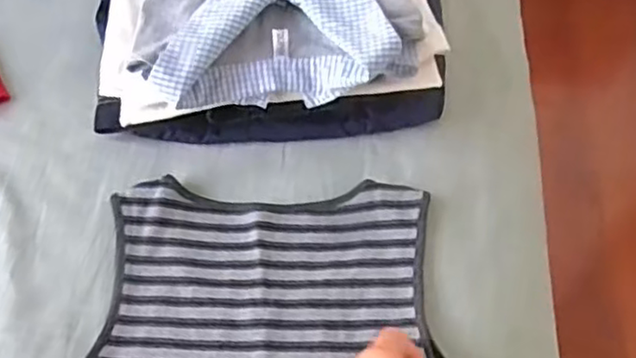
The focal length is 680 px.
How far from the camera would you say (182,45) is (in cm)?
58.7

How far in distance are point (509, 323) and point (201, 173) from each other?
296 millimetres

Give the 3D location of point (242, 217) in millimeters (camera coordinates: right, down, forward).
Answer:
(-67, 34, 604)

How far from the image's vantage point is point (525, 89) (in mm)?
673

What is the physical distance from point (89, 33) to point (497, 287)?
19.02 inches

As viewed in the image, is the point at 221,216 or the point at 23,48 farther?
the point at 23,48

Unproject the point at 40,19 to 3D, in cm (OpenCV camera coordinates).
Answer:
(-30.8, -17.7, 74.1)

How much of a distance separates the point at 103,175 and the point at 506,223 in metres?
0.368

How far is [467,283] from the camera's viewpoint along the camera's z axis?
576 mm

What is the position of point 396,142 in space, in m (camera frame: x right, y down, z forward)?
(0.074, -0.034, 0.647)

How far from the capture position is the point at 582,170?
51.88 inches

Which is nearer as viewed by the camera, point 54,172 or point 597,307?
point 54,172

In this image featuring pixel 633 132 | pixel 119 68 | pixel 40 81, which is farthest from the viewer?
pixel 633 132

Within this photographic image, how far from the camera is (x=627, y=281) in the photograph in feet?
4.050

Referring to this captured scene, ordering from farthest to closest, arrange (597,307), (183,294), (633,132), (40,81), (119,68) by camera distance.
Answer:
(633,132)
(597,307)
(40,81)
(119,68)
(183,294)

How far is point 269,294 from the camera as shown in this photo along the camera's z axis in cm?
56.7

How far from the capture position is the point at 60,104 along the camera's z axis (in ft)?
2.193

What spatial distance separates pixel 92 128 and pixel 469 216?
361mm

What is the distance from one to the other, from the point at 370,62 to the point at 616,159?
3.008 feet

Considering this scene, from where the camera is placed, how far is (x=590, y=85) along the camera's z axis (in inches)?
54.49

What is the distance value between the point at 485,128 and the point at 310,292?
0.226 metres

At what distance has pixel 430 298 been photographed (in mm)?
564

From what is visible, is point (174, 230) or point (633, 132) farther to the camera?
point (633, 132)
